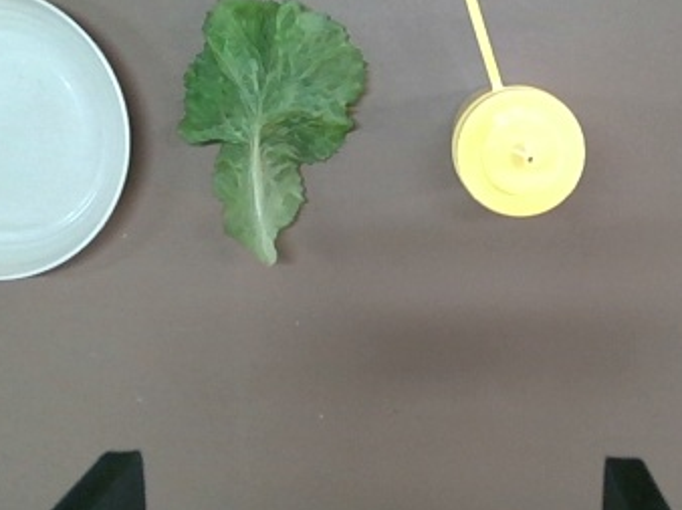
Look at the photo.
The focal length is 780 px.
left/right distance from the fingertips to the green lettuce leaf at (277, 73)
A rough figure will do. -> 0.09 meters left to line up with the green lettuce leaf at (277, 73).
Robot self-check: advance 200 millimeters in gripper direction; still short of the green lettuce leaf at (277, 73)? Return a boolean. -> True
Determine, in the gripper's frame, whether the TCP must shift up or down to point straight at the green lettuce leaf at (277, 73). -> In the gripper's frame, pointing straight at the green lettuce leaf at (277, 73) requires the gripper to move up.
